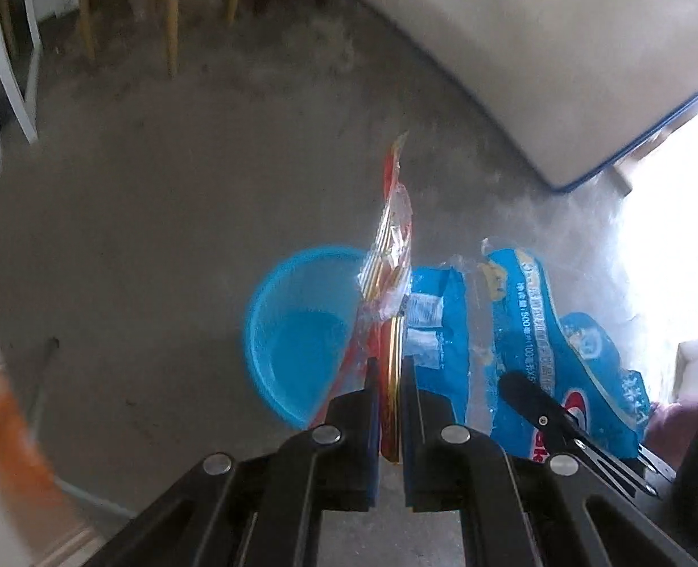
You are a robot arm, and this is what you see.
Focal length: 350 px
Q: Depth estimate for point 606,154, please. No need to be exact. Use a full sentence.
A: The camera's distance to point 606,154 comes out to 0.82 meters.
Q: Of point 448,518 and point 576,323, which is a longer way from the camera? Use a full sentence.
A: Comparing point 576,323 and point 448,518, the more distant object is point 448,518.
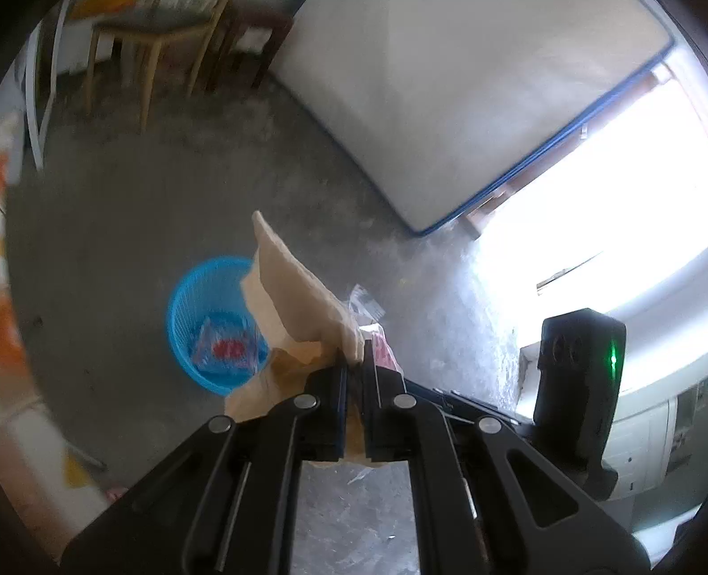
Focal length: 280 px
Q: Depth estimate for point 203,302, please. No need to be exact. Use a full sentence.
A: The camera's distance to point 203,302 comes out to 0.51 meters.
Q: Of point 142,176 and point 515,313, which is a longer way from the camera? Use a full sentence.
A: Comparing point 515,313 and point 142,176, the more distant object is point 515,313.
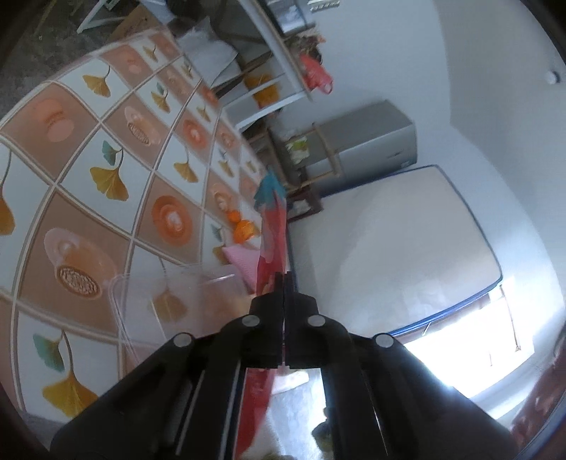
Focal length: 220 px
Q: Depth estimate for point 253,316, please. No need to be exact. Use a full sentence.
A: The camera's distance to point 253,316 comes out to 0.08 meters.
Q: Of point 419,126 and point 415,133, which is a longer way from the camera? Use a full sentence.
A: Comparing point 415,133 and point 419,126, the more distant object is point 419,126.
